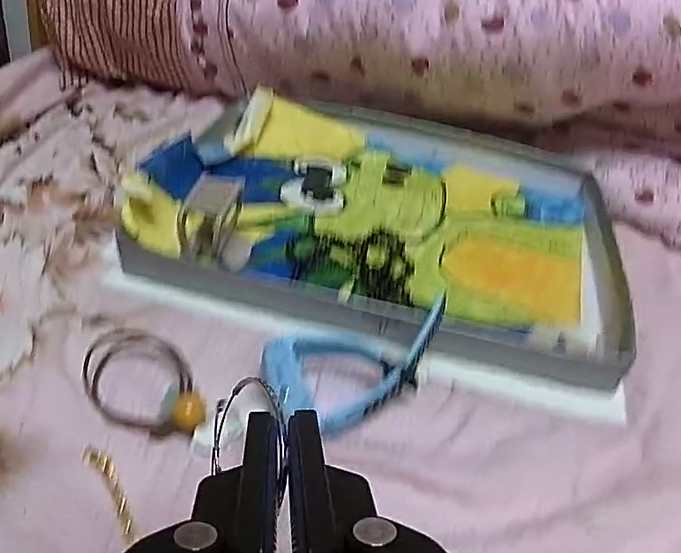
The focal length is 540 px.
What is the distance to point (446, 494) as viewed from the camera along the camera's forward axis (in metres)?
0.254

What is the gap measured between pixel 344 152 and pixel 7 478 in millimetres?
395

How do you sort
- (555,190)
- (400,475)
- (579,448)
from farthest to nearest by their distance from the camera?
(555,190)
(579,448)
(400,475)

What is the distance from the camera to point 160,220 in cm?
38.0

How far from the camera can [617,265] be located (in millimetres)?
372

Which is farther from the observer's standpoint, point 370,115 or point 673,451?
point 370,115

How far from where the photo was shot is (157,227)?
375 millimetres

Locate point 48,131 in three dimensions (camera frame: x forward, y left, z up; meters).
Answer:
(0.491, 0.299, 0.153)

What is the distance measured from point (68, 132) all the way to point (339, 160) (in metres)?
0.284

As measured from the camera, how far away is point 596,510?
0.244 metres

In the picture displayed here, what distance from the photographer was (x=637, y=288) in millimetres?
399

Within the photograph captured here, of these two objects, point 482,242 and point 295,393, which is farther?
point 482,242

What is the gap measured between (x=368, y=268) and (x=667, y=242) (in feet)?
1.001

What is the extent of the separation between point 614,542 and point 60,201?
18.28 inches

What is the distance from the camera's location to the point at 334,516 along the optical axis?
0.084 m

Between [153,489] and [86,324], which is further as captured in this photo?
[86,324]

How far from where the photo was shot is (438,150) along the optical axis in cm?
50.3

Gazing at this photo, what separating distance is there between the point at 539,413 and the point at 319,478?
246mm

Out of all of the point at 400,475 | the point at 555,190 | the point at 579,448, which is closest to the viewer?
the point at 400,475

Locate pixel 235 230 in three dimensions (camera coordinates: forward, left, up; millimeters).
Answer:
(395, 77, 34)

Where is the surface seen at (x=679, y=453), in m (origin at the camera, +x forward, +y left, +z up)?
(0.271, -0.209, -0.104)

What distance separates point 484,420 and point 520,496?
5.2 cm

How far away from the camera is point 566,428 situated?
11.54 inches
